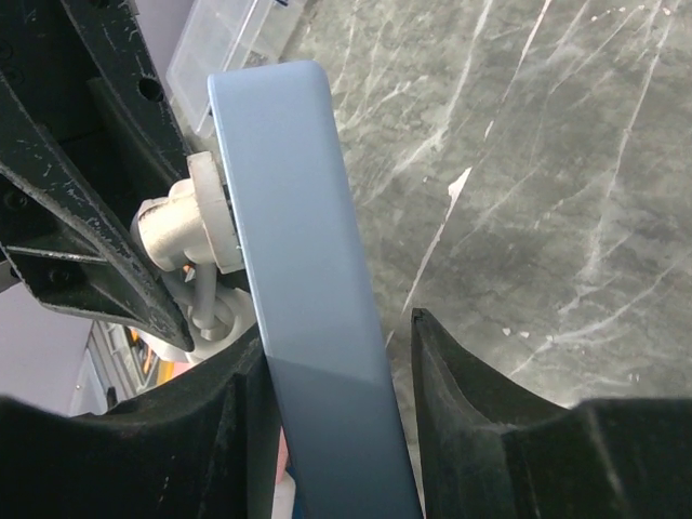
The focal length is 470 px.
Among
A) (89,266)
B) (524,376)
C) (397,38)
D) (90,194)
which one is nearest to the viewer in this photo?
(90,194)

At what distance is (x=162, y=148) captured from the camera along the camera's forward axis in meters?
0.157

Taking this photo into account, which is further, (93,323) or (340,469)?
(93,323)

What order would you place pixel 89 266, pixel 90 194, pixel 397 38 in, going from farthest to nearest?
pixel 397 38 → pixel 89 266 → pixel 90 194

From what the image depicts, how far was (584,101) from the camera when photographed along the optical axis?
23.0cm

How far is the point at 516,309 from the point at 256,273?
18.3 centimetres

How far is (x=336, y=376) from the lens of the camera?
0.343 feet

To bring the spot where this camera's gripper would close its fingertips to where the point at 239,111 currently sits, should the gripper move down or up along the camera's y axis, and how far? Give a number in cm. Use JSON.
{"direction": "up", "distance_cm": 5.0}

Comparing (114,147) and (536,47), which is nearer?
(114,147)

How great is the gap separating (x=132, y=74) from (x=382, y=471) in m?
0.147

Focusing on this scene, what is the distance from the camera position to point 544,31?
0.821 feet

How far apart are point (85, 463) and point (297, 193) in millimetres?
68

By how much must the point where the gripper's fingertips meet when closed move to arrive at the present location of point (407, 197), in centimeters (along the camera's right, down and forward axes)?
(3.8, -6.0, 16.3)

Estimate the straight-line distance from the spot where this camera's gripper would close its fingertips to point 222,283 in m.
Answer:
0.043

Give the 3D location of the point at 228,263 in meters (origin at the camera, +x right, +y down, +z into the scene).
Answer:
(-0.031, 0.001, 0.128)

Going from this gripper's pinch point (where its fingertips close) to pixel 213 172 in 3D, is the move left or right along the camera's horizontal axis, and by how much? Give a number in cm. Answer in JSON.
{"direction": "left", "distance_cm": 3.8}

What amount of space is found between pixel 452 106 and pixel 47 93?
0.707 feet

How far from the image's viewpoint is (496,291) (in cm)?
25.7

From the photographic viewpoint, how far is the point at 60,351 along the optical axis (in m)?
0.773

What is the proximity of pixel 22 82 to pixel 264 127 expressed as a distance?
0.358 feet

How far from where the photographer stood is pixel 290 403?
0.344 ft

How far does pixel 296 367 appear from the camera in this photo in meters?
0.105

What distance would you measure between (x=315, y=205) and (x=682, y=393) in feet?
0.607

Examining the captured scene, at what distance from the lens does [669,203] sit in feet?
0.652

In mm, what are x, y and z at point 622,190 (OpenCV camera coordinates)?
(131, -33, 214)

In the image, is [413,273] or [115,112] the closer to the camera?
[115,112]

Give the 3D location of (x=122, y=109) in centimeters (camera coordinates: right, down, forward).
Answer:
(-7.4, -5.0, 15.8)
